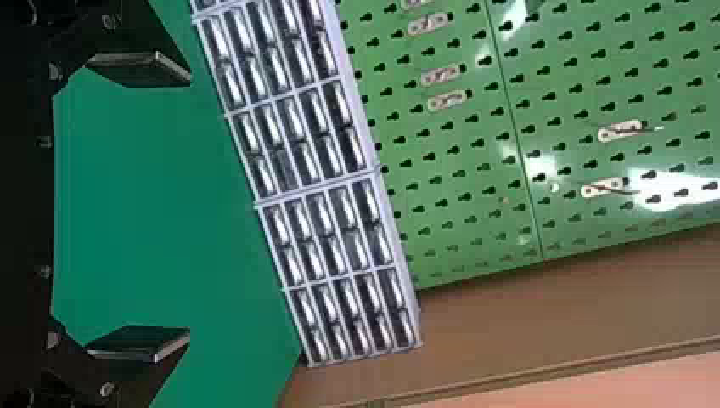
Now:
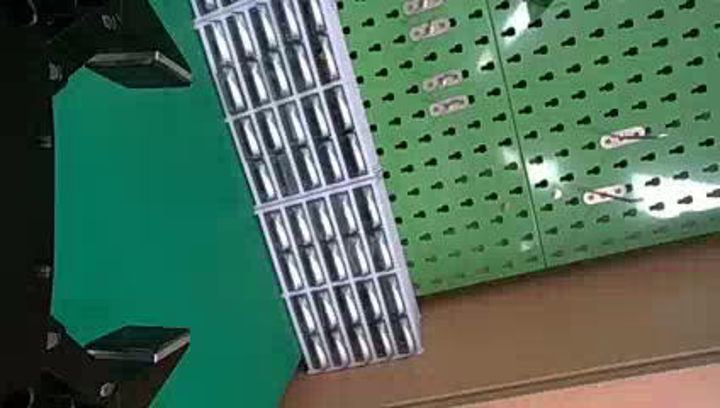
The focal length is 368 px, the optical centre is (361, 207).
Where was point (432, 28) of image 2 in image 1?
[429, 22]
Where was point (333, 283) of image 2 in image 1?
[333, 277]
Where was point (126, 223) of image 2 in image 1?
[127, 218]
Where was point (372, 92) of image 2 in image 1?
[370, 87]
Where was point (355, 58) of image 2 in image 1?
[353, 53]
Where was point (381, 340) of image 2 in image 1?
[380, 334]
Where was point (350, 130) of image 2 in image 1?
[349, 125]
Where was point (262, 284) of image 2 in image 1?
[262, 279]
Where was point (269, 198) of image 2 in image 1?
[268, 193]
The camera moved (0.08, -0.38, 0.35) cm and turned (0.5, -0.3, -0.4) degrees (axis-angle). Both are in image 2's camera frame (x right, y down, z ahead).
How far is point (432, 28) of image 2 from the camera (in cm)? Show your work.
Same point in image 1: (429, 22)
Lens distortion: small
Without the rotation = (429, 22) rotated by (-0.5, 0.3, 0.4) degrees = (432, 26)
Parallax in y = 26 − 28 = -2 px, too small to triangulate
Depth by eye ≈ 70.5 cm
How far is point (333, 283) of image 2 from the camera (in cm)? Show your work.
Same point in image 1: (333, 277)
Lens distortion: small
Without the rotation = (333, 277) rotated by (-0.5, 0.3, 0.4) degrees = (334, 280)
Parallax in y = 280 − 283 = -3 px, too small to triangulate
Depth by eye ≈ 66.1 cm
